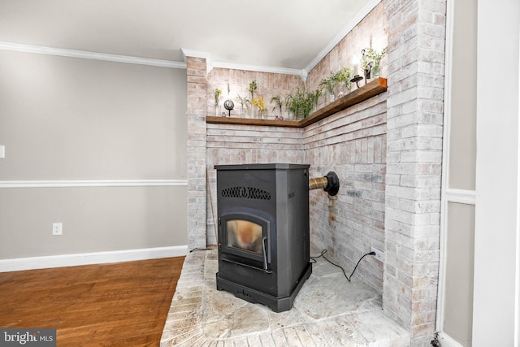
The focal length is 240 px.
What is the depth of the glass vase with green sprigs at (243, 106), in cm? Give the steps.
Endpoints: (239, 95), (248, 116)
Actual size ≈ 29.6 cm
Apparent size = √((248 − 239)² + (116 − 95)²) = 23 px
Distance from the camera = focal length × actual size ÷ apparent size = 240 × 29.6 ÷ 23 = 308.9 cm
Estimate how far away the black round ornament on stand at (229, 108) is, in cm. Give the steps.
Endpoints: (224, 102), (230, 115)
Actual size ≈ 18.3 cm
Apparent size = √((230 − 224)² + (115 − 102)²) = 14 px
Distance from the camera = focal length × actual size ÷ apparent size = 240 × 18.3 ÷ 14 = 313.7 cm
